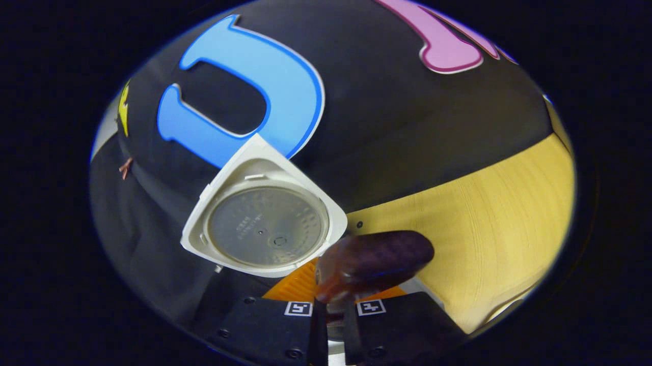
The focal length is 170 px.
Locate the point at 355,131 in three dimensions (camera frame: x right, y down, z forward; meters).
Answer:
(0.041, -0.090, 0.221)

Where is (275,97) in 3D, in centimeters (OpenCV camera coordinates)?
(-6.4, -12.7, 16.9)

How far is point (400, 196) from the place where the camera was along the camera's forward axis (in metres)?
0.408

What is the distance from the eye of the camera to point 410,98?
0.163 metres

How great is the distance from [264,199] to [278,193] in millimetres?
20

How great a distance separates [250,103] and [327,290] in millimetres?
239

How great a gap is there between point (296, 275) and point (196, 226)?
168 mm

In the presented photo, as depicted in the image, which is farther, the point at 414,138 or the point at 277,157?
the point at 414,138

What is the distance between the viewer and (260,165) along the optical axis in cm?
17.5

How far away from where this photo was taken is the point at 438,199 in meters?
0.365

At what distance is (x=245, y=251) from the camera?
223 mm

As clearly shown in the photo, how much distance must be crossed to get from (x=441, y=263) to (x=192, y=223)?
457 millimetres

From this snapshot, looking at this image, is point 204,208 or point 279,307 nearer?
point 279,307

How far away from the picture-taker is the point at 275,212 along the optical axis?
0.689ft

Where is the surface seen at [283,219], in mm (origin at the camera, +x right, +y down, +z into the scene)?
(-60, 50, 221)

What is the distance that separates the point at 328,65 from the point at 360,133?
12.0 centimetres

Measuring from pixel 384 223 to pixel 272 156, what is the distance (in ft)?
1.205

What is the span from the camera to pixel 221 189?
0.164 meters

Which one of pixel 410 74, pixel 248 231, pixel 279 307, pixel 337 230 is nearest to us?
pixel 279 307

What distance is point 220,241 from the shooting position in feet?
0.640

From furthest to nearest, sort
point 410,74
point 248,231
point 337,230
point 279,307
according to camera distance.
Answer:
point 337,230, point 248,231, point 410,74, point 279,307

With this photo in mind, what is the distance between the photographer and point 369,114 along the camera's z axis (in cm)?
19.3

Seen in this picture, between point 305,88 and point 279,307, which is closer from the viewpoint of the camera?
point 279,307
